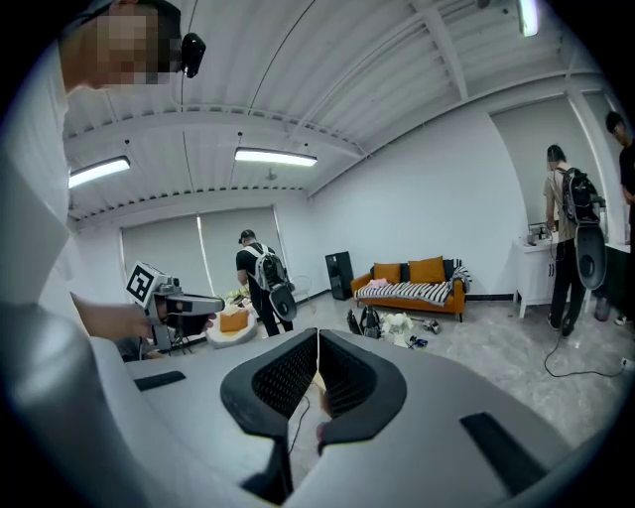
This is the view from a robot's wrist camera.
From where the picture was taken, point (441, 161) is about one hundred fifty-three centimetres away.
The estimated depth of point (356, 165) from the camera is two hundred fifty-eight centimetres.
In this image, the depth of point (411, 290) is roughly one hundred eighty-two centimetres.
The distance from the camera to point (303, 122) is one hundred thirty-seven centimetres.
From the viewpoint of this photo, point (302, 317) is two hundred seventy-three centimetres away.
Measured in 3D, the distance from point (233, 239) to point (303, 122) is two hundred forty-nine centimetres.
Relative to the camera, point (201, 329) sits at a depth of twenty-four centimetres.
Point (233, 239) is at a depth of two hundred eighty-seven centimetres.
